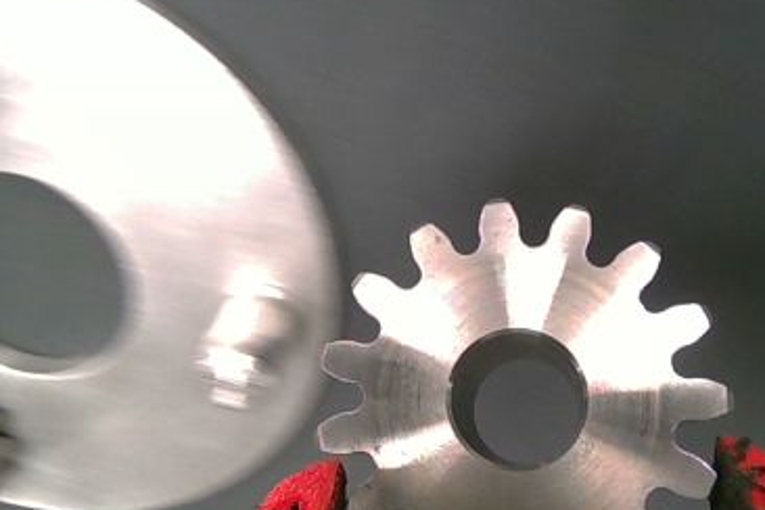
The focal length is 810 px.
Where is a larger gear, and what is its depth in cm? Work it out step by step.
Position in the image: (508, 295)
Edges: (362, 402), (683, 420)
Size in the image = √((683 - 362)² + (420 - 402)²) = 322 px
Physical size ≈ 3.6 cm
Depth = focal length · physical size / size in the image = 810 · 3.6 / 322 = 9.1 cm
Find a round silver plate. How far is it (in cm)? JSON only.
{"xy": [101, 103], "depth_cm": 15.4}
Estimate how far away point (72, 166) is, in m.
0.159
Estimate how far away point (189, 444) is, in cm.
19.1
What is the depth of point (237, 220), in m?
0.164
